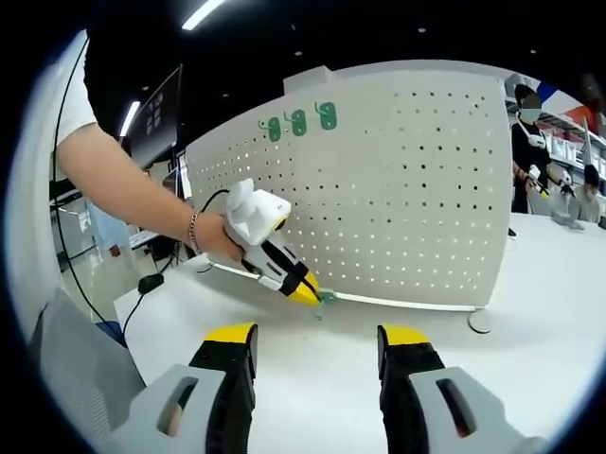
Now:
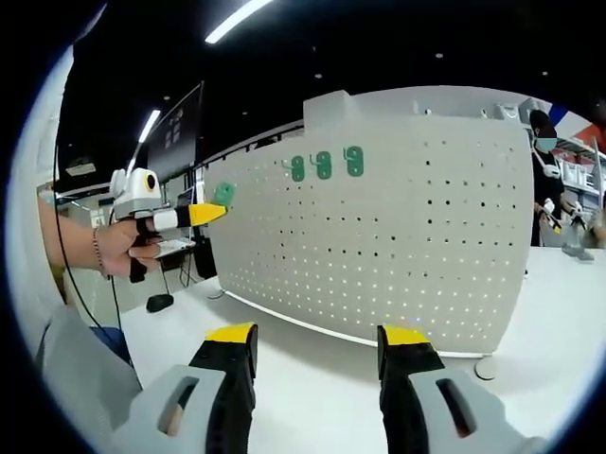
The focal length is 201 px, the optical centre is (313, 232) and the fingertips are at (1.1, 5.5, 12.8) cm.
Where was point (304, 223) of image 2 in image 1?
[283, 181]
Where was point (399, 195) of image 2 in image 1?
[372, 145]
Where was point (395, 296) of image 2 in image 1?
[377, 260]
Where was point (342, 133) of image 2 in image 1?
[315, 92]
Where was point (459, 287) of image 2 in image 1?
[442, 247]
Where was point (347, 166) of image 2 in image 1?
[321, 120]
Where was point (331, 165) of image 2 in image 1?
[306, 122]
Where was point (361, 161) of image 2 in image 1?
[334, 115]
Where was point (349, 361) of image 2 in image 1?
[342, 318]
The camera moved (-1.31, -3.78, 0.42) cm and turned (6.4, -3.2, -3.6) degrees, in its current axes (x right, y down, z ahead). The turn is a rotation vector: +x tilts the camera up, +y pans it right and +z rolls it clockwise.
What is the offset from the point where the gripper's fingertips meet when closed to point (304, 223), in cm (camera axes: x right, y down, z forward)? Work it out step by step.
In image 1: (283, 181)
Lens distortion: too large to triangulate
Estimated depth ~ 34.4 cm
Right of the camera = (x - centre x) * depth / focal length = (304 - 313) * 34.4 / 201 = -1.5 cm
Down from the camera = (y - centre y) * depth / focal length = (223 - 232) * 34.4 / 201 = -1.5 cm
Offset = (right, down, depth) - fingertips = (-1.5, -1.5, 34.4) - (1.1, 5.5, 12.8) = (-2.6, -7.0, 21.6) cm
Would closing now pinch that exact spot? no
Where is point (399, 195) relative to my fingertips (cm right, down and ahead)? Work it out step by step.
In image 1: (372, 145)
Lens distortion: too large to triangulate
Estimated depth ~ 25.1 cm
Right of the camera ~ 11.5 cm
Down from the camera ~ -5.0 cm
Offset = (right, down, depth) - fingertips = (11.5, -5.0, 25.1) - (1.1, 5.5, 12.8) = (10.4, -10.5, 12.3) cm
Would closing now pinch that exact spot? no
